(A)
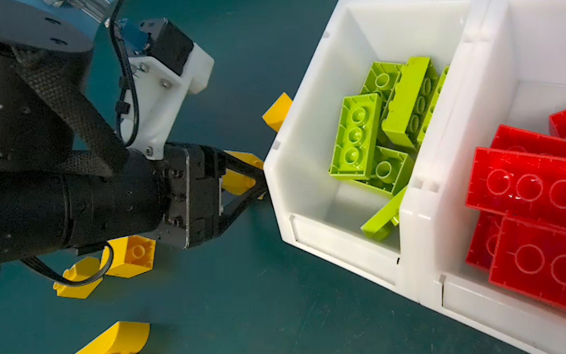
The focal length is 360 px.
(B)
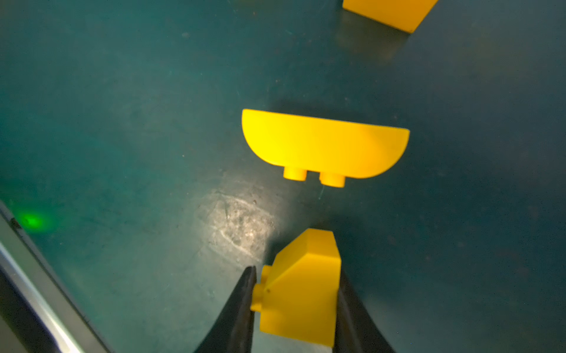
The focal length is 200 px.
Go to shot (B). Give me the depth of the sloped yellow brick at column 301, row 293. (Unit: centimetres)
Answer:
7.8 centimeters.
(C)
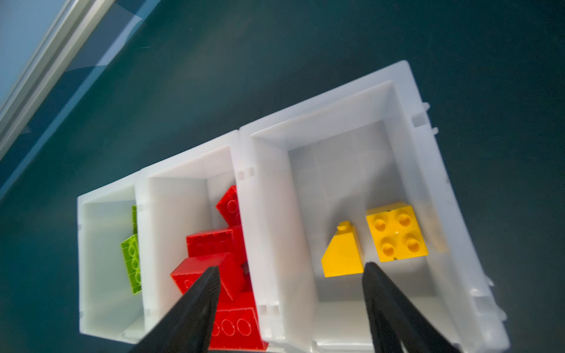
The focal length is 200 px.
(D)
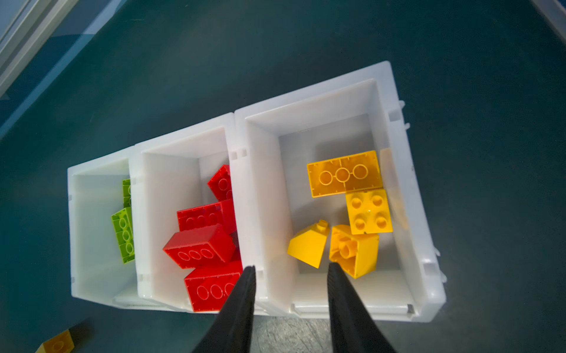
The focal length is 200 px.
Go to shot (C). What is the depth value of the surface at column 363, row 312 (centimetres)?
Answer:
16.5 centimeters.
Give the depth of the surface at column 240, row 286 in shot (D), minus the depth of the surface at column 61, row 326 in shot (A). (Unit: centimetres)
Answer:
-41.6 centimeters.
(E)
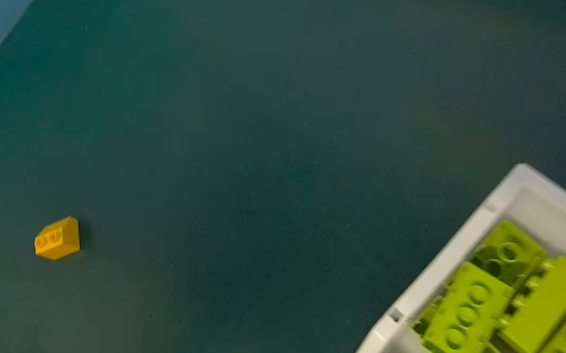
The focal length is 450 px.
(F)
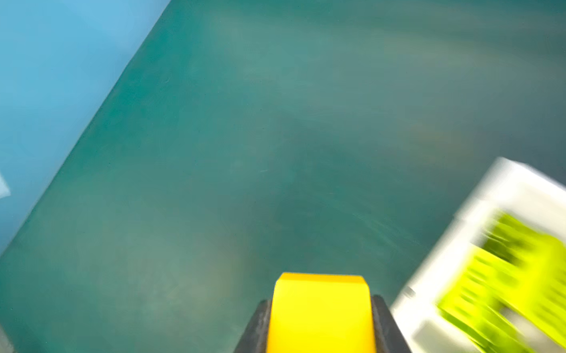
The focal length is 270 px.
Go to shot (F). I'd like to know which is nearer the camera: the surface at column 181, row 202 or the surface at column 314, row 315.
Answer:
The surface at column 314, row 315.
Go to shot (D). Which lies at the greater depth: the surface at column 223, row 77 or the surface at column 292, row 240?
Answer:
The surface at column 223, row 77.
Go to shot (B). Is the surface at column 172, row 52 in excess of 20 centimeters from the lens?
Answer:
No.
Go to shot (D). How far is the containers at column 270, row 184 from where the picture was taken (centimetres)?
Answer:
18.6 centimeters.
